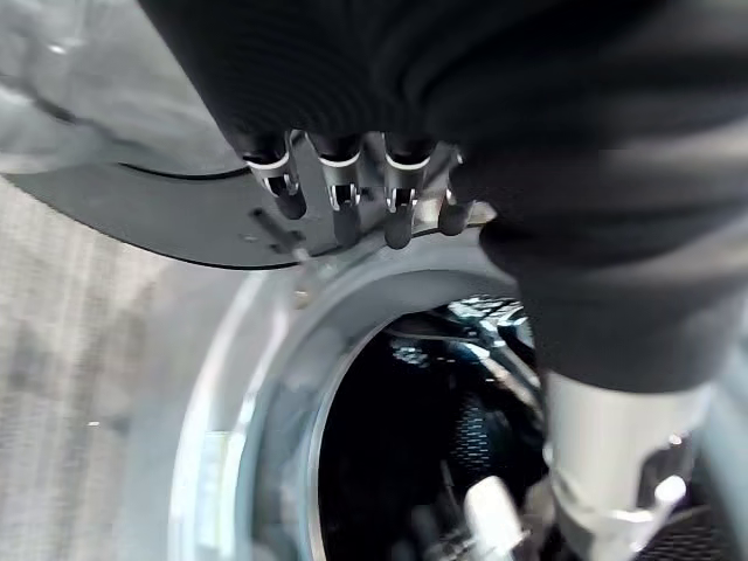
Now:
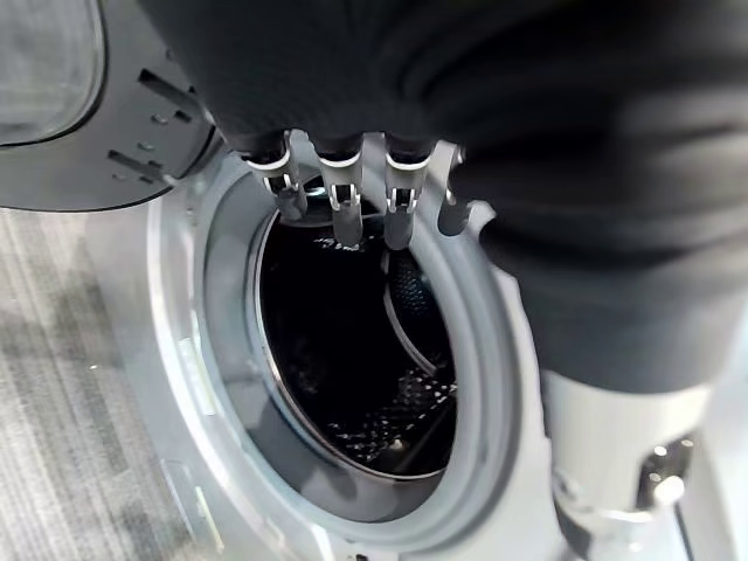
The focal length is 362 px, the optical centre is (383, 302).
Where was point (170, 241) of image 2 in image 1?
[257, 314]
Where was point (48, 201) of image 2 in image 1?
[159, 238]
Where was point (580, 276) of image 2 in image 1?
on the gripper
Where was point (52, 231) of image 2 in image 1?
[127, 268]
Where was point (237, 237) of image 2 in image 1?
[340, 333]
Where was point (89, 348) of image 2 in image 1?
[100, 400]
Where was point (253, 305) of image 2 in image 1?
[317, 413]
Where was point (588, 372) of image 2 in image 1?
on the gripper
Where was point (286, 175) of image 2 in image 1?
on the gripper
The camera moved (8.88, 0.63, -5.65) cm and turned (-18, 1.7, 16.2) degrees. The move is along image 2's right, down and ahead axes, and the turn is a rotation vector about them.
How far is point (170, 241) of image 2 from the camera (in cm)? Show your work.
In image 1: (257, 314)
Lens distortion: small
Without the rotation = (257, 314) rotated by (18, -1.7, -16.2) degrees = (234, 237)
Disparity in x = 234 − 170 = 64 px
Pixels from centre = 234 − 383 = -149 px
Depth = (focal length × move right − pixels from centre × move ahead) / disparity = (362 × 8.88 − (-149) × (-5.65)) / 64 = (3214.56 − 841.85) / 64 = 2372.71 / 64 = 37.1 cm
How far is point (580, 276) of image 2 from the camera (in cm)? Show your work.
In image 1: it moves with the camera, so can't triangulate
Depth ≈ 5.7 cm
